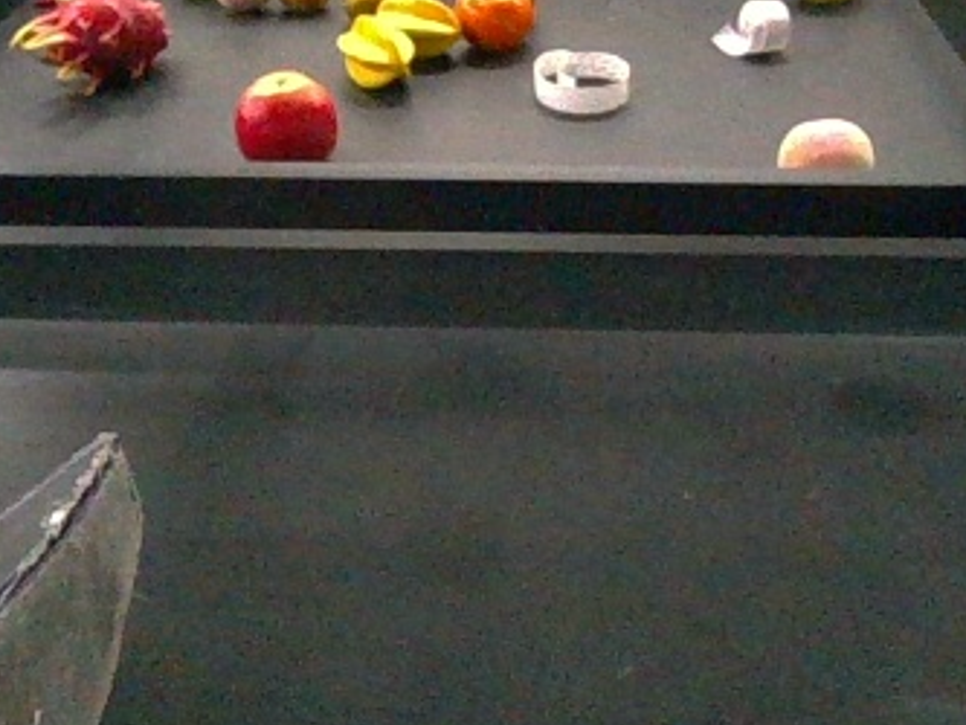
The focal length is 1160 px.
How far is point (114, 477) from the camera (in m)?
0.100
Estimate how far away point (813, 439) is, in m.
0.744
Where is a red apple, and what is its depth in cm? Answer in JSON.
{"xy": [285, 111], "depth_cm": 103.2}
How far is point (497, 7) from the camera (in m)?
1.259
